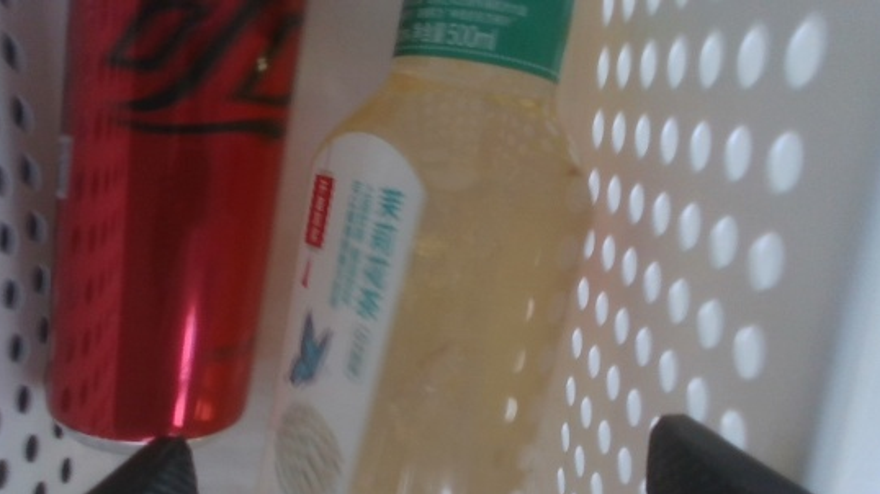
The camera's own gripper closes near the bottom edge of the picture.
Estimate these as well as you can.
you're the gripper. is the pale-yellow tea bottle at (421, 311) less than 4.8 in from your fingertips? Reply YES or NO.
YES
